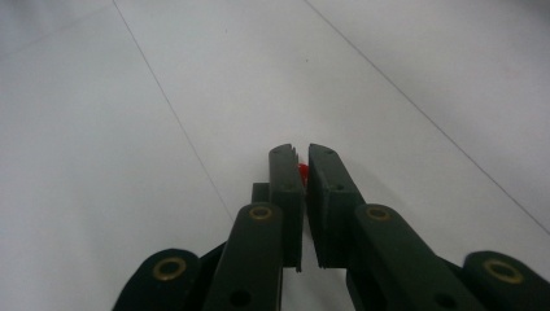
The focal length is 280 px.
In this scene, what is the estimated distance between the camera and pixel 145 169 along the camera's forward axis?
0.13 meters

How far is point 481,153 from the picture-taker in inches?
4.44

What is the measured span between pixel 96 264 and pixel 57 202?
0.04 m

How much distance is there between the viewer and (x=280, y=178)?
0.08m

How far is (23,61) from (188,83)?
10.4 centimetres

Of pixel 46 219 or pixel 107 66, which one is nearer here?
pixel 46 219

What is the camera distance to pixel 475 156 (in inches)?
4.43

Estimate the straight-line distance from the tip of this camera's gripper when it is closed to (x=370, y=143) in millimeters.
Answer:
35

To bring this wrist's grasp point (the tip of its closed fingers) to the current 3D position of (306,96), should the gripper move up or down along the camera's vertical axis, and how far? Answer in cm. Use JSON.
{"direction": "up", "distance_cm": 3.4}

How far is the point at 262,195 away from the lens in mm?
91

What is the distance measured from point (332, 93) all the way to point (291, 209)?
2.90 inches

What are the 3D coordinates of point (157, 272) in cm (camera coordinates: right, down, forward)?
(-2.3, 2.3, 5.4)

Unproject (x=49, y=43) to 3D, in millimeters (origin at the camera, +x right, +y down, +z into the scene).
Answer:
(-133, -66, 165)

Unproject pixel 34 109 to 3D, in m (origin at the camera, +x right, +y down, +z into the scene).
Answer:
(-0.126, -0.024, 0.146)

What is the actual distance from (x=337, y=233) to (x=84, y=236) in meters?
0.10

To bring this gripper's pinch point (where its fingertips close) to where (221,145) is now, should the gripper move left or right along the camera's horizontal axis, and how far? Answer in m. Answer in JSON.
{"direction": "left", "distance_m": 0.033}

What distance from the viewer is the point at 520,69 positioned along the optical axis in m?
0.13

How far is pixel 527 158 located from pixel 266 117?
0.11m

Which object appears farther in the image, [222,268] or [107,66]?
[107,66]

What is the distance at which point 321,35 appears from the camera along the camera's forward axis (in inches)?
5.76

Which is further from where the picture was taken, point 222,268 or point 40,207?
point 40,207

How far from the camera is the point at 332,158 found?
0.09 m

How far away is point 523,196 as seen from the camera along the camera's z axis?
0.10 m

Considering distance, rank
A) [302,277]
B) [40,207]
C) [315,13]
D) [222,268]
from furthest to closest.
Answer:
[315,13], [40,207], [302,277], [222,268]

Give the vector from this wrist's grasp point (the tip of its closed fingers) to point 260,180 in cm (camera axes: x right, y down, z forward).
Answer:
(-1.5, 0.4, 0.4)

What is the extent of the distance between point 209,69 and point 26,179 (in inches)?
3.93

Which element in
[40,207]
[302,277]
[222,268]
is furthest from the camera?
[40,207]
